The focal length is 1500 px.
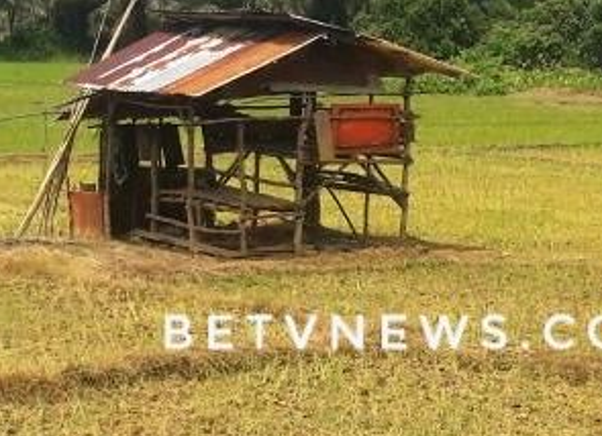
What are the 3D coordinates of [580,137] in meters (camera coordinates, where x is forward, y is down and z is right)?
(26.66, -1.44, 5.00)

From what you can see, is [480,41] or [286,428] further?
[480,41]

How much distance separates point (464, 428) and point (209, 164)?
786cm

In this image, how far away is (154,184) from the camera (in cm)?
1488

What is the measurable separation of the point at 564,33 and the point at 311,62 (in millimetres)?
28026

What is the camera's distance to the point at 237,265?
1348 centimetres

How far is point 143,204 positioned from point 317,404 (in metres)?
7.30

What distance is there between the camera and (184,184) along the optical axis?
51.5 ft

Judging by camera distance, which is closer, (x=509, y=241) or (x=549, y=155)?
(x=509, y=241)

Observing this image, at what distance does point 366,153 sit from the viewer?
46.2 ft

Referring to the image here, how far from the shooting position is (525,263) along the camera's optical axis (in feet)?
43.9

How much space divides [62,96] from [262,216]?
1922 cm

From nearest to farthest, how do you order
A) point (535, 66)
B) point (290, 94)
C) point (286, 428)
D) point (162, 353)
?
1. point (286, 428)
2. point (162, 353)
3. point (290, 94)
4. point (535, 66)

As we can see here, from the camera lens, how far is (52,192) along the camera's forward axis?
50.1ft

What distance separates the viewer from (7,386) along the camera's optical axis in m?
8.81

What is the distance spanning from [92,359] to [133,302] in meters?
2.21

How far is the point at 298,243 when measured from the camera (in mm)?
14140

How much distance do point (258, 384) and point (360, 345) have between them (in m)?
1.15

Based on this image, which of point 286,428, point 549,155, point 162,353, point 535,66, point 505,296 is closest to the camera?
point 286,428

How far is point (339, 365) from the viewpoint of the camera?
31.3 ft

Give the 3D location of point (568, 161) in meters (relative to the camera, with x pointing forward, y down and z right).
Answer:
(22.74, -0.85, 4.07)

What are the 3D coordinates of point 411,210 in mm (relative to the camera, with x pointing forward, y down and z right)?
(17363, -81, 1273)

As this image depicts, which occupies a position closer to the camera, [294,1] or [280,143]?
[280,143]
